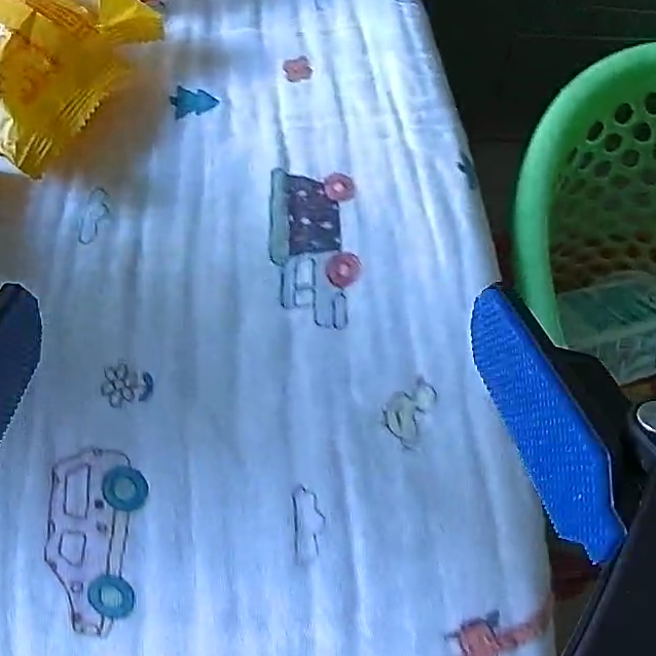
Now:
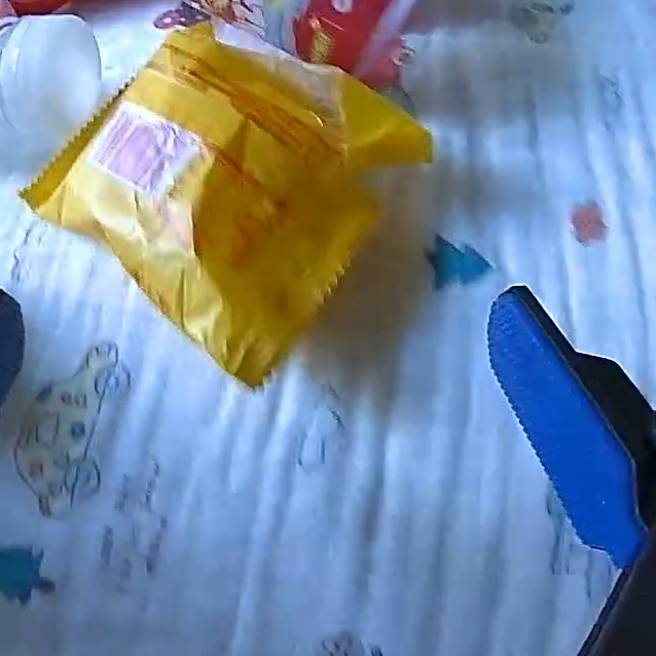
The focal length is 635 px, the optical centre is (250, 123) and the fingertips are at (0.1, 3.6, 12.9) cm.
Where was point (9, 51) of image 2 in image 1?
out of view
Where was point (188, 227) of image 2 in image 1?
out of view
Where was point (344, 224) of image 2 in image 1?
[102, 75]
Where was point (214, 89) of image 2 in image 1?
out of view
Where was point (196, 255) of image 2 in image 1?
out of view
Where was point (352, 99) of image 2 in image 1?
out of view
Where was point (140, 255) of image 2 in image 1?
out of view
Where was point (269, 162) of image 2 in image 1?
[48, 36]
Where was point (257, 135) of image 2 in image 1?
[41, 20]
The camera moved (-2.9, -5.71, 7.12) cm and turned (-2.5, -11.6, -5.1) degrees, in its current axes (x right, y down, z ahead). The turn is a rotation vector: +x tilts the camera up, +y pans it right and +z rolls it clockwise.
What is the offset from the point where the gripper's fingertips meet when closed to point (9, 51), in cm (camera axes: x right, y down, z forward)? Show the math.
In image 1: out of view, so can't triangulate
Depth by eye ≈ 18.2 cm
Right of the camera ≈ -7.3 cm
Down from the camera ≈ -2.2 cm
From the fingertips = (right, down, depth) − fingertips = (-7.3, -2.2, 18.2) − (0.1, 3.6, 12.9) = (-7.4, -5.8, 5.3) cm
Between the fingers? no
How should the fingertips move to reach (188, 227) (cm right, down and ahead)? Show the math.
In image 1: out of view, so can't triangulate
Depth by eye ≈ 14.8 cm
Right of the camera = (x − centre x) × depth ÷ focal length = (188 − 250) × 14.8 ÷ 635 = -1.4 cm
Down from the camera = (y − centre y) × depth ÷ focal length = (227 − 123) × 14.8 ÷ 635 = 2.4 cm
From the fingertips = (right, down, depth) − fingertips = (-1.4, 2.4, 14.8) − (0.1, 3.6, 12.9) = (-1.5, -1.2, 1.9) cm
Between the fingers? no
